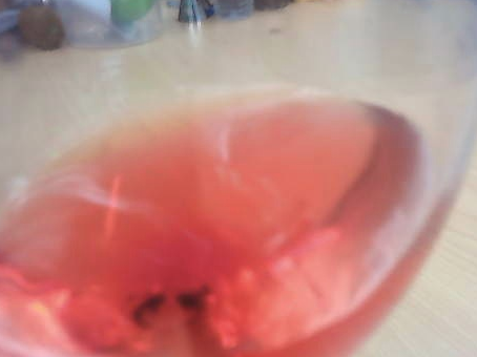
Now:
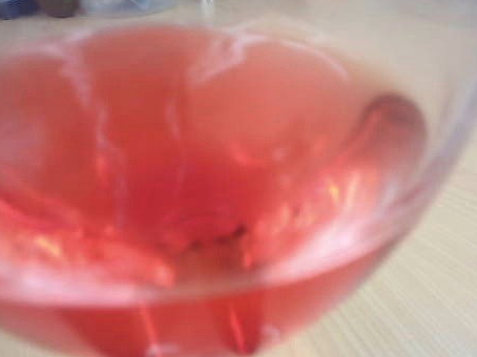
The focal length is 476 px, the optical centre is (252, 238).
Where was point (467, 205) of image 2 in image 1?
[447, 246]
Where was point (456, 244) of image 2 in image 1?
[435, 290]
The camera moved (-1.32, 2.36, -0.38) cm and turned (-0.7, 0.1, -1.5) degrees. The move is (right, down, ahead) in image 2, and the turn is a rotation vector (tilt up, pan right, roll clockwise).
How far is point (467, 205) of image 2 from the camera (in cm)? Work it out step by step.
Same point in image 1: (447, 246)
Lens distortion: small
Without the rotation = (447, 246) rotated by (0.7, -0.1, 1.5) degrees = (446, 245)
Disparity in y = 245 - 205 = 40 px
Pixels from centre = 245 - 238 = 7 px
Depth = (focal length * move down - pixels from centre * move ahead) / disparity = (476 * 2.36 - 7 * (-0.38)) / 40 = (1123.36 - (-2.66)) / 40 = 1126.02 / 40 = 28.2 cm
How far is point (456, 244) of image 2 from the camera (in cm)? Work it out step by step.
Same point in image 1: (435, 290)
Lens distortion: small
Without the rotation = (435, 290) rotated by (0.7, -0.1, 1.5) degrees = (432, 289)
Disparity in y = 289 - 244 = 45 px
Pixels from centre = 289 - 238 = 51 px
Depth = (focal length * move down - pixels from centre * move ahead) / disparity = (476 * 2.36 - 51 * (-0.38)) / 45 = (1123.36 - (-19.38)) / 45 = 1142.74 / 45 = 25.4 cm
